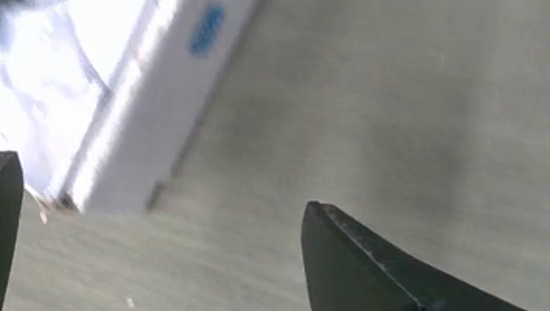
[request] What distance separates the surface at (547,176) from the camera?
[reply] Approximately 20.7 centimetres
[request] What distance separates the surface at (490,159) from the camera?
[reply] Approximately 21.1 centimetres
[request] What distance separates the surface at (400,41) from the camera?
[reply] Approximately 21.5 centimetres
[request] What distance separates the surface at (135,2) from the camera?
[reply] Approximately 17.3 centimetres
